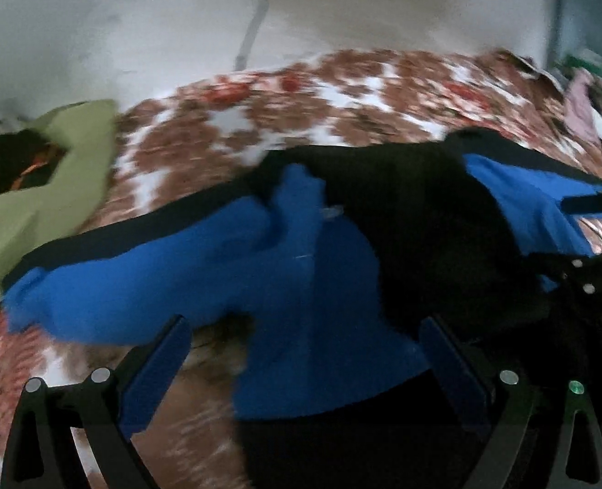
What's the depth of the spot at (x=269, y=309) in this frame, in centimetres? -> 26.8
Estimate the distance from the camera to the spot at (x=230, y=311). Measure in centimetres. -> 27.2
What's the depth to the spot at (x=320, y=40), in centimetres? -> 64.4
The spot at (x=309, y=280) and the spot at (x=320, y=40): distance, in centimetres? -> 71.2
